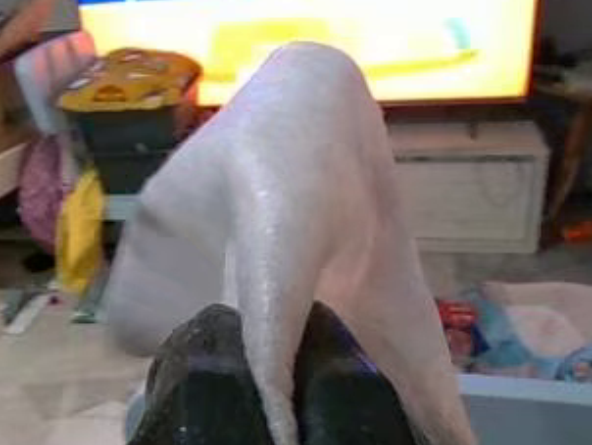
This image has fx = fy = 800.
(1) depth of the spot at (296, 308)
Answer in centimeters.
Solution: It's 8.0 centimeters away.
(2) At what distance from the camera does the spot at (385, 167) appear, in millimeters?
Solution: It's roughly 128 millimeters from the lens.
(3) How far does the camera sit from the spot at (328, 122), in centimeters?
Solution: 11.0 centimeters, roughly.
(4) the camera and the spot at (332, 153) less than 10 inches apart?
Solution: Yes.
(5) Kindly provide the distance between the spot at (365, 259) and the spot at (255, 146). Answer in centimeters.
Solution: Close to 3.0 centimeters.
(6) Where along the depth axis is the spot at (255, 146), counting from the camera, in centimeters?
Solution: Its depth is about 10.0 centimeters.
